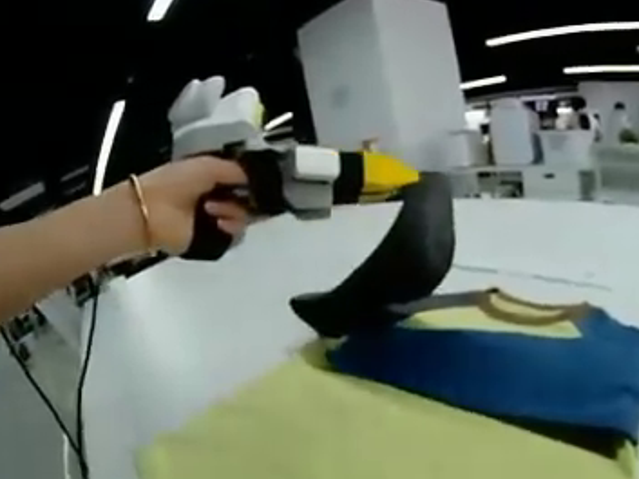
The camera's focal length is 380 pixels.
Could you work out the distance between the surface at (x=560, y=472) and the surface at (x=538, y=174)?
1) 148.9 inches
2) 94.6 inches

2)

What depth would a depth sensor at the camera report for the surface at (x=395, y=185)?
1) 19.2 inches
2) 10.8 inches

2)

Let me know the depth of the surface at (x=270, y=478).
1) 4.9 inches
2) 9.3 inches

2)

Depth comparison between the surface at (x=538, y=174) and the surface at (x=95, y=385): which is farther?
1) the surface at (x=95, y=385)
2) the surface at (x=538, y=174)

2)

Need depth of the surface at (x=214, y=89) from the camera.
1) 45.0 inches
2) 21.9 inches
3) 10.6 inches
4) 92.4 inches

3)

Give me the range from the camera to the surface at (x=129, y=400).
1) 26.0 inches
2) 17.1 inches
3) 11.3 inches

2)

